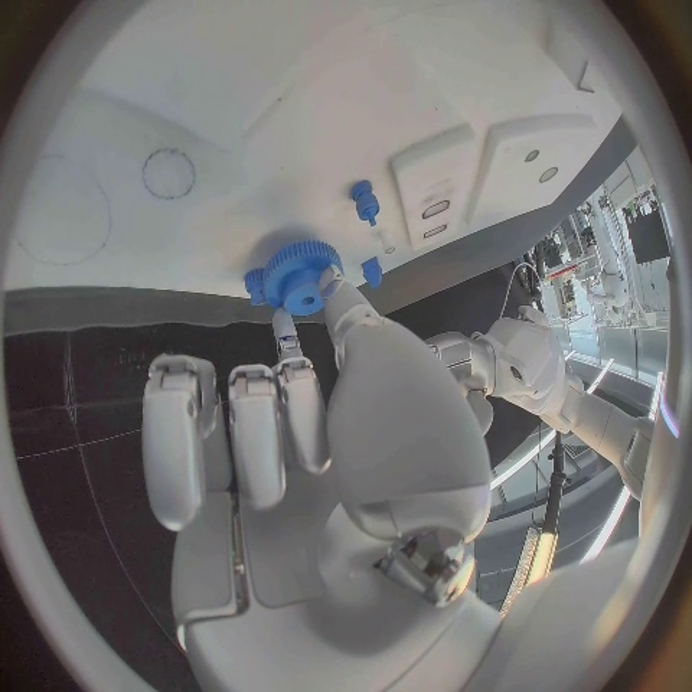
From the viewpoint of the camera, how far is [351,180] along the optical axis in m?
0.099

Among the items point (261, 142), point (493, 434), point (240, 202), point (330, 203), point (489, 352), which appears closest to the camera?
point (261, 142)

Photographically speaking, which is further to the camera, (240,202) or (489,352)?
(489,352)

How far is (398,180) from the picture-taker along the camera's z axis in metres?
0.098

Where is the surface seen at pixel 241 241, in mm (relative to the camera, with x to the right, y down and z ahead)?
(-67, -57, 115)

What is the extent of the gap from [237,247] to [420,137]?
0.127m

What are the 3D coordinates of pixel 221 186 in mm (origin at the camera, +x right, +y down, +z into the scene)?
(-57, -61, 71)

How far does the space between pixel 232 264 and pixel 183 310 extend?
8.9 centimetres

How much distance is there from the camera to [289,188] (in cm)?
9.1

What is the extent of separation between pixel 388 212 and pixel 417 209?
0.023 meters

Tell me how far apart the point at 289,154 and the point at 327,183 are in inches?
1.19

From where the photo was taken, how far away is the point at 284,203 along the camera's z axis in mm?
100

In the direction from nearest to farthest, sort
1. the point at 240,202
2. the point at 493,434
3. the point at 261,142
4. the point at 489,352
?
the point at 261,142 → the point at 240,202 → the point at 489,352 → the point at 493,434

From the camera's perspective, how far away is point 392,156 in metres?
0.087

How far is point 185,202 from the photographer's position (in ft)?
0.222

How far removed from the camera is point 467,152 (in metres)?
0.081

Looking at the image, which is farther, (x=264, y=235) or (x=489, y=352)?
(x=489, y=352)

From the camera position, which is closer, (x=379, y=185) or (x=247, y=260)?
(x=379, y=185)

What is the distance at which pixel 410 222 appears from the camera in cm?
14.3

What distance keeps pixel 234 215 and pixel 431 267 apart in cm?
30.9

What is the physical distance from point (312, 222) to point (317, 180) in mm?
34

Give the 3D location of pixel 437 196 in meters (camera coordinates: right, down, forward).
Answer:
(0.072, -0.088, 0.117)

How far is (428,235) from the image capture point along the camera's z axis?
0.560ft
